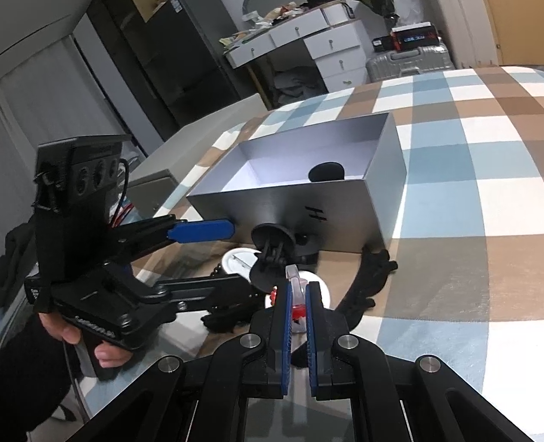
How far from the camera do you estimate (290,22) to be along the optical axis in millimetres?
1311

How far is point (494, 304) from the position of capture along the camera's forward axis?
10.1 centimetres

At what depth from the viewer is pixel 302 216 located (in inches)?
7.27

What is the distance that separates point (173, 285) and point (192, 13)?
2173 millimetres

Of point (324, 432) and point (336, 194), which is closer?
point (324, 432)

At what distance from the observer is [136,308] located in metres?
0.12

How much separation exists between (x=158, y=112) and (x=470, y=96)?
2.85 meters

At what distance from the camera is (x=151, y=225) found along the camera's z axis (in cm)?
21.3

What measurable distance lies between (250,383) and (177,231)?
0.17 m

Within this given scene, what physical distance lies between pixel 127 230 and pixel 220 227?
8.2 cm

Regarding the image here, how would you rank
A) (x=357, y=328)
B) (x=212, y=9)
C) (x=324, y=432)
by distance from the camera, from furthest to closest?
(x=212, y=9) > (x=357, y=328) > (x=324, y=432)

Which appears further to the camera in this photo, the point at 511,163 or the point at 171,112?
the point at 171,112

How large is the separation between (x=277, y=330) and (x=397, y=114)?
339 millimetres

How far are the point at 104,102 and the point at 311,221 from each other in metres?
3.53

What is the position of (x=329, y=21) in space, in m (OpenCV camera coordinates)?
(0.311, -1.200, 1.237)

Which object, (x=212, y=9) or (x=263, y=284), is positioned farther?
(x=212, y=9)

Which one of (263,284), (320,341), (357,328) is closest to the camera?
(320,341)

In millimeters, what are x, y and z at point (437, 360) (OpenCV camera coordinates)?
(48, 42, 59)

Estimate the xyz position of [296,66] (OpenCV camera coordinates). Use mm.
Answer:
(170, -1263, 1908)

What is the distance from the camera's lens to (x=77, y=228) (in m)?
0.13

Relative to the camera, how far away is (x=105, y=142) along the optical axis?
15.2 centimetres

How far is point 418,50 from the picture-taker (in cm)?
95.4

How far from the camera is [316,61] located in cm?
147.9
